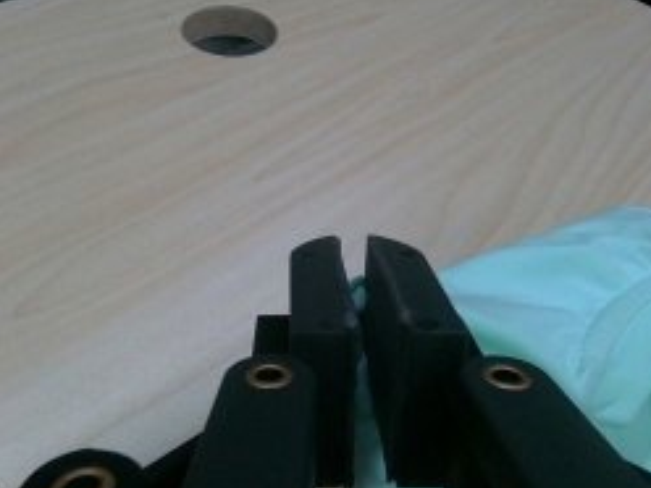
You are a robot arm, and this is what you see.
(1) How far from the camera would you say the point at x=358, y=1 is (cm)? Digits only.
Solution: 33.3
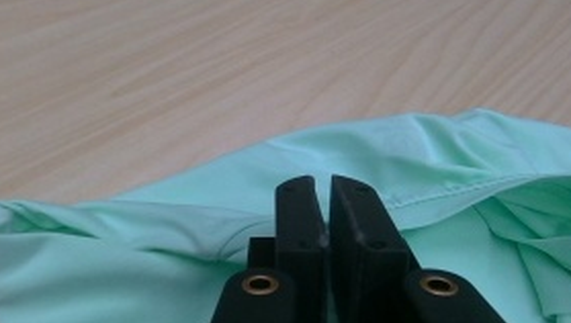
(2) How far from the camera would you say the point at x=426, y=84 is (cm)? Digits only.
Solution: 21.5
